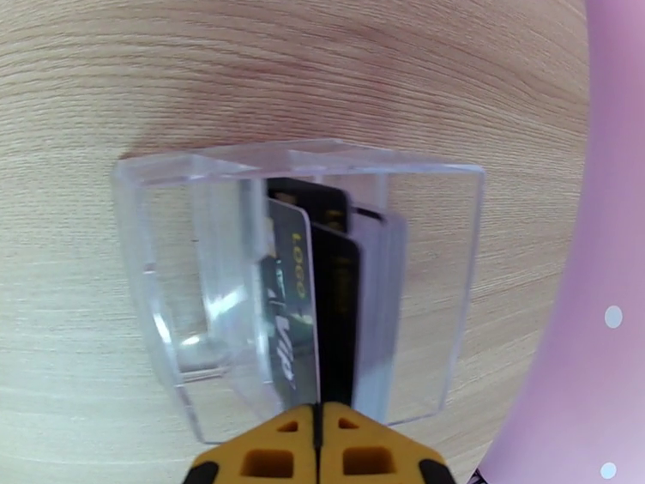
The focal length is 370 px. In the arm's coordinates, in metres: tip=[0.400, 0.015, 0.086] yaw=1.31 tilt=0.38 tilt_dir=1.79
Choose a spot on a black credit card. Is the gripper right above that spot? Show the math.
Black credit card: at (327, 204)
Where the gripper would land: (310, 392)
Gap right in the picture ≈ 0.010 m
Gap up in the picture ≈ 0.053 m
Picture right, in the arm's axes = (cos(yaw), sin(yaw)) = (cos(1.31), sin(1.31)) = (0.258, 0.966)
Picture up, in the arm's axes = (-sin(yaw), cos(yaw)) = (-0.966, 0.258)
Move = gap right × picture right + gap up × picture up = 0.010 × (0.258, 0.966) + 0.053 × (-0.966, 0.258) = (-0.049, 0.023) m
Goal = tip + move = (0.400, 0.015) + (-0.049, 0.023) = (0.351, 0.038) m
Length of the move = √((-0.049)² + 0.023²) = 0.054 m
Lined up (within 0.02 m)? 0.054 ≥ 0.02, so no
